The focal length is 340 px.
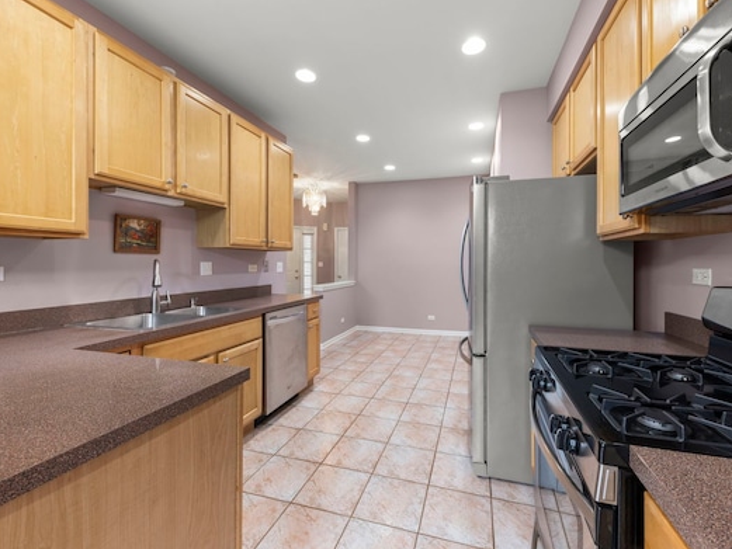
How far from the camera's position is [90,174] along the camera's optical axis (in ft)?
5.81

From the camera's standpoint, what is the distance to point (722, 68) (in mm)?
726

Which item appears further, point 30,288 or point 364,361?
point 364,361

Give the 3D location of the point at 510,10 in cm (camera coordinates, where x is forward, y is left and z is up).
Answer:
(189, -84, 152)

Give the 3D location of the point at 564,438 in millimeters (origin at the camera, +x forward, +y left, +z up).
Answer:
(857, -502, -413)

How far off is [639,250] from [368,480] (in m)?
2.00

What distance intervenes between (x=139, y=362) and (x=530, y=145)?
2977 millimetres

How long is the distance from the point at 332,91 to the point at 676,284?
106 inches

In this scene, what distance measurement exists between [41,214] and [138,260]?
0.87 meters

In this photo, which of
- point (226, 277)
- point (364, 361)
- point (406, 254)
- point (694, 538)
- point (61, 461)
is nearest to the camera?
point (694, 538)

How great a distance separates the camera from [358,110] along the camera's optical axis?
320cm

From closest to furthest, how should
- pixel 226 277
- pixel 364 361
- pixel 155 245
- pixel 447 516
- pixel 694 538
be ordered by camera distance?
pixel 694 538 < pixel 447 516 < pixel 155 245 < pixel 226 277 < pixel 364 361

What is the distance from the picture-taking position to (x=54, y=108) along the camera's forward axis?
5.19ft

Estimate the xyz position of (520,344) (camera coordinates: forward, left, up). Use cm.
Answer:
(188, -86, -39)

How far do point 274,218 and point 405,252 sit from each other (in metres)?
3.02

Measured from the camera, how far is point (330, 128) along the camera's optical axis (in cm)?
365

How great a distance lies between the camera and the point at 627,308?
1.72m

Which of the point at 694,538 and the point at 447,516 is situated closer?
the point at 694,538

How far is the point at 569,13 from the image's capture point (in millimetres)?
1900

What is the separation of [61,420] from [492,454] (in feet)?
6.30

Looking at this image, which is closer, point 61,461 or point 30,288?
point 61,461

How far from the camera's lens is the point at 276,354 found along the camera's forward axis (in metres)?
2.72

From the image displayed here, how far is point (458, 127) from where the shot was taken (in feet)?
11.6
